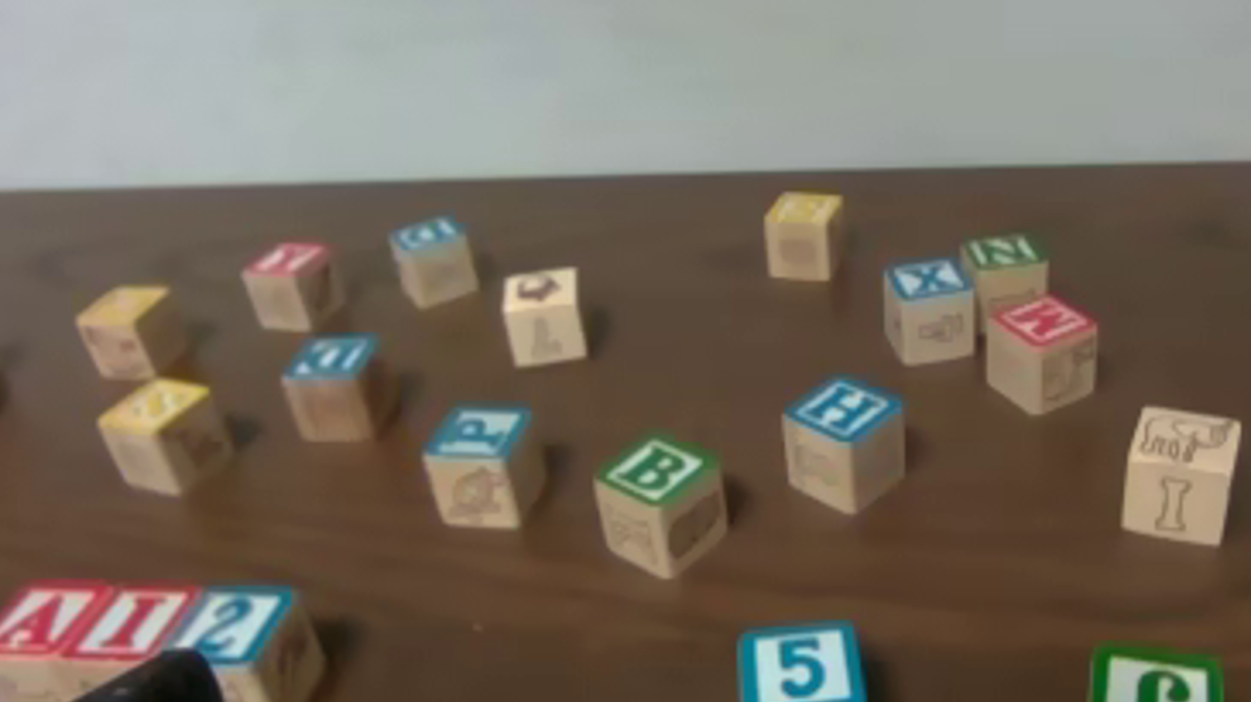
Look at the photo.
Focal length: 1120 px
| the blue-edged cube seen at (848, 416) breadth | 39 millimeters. |
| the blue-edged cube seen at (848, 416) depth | 370 millimeters. |
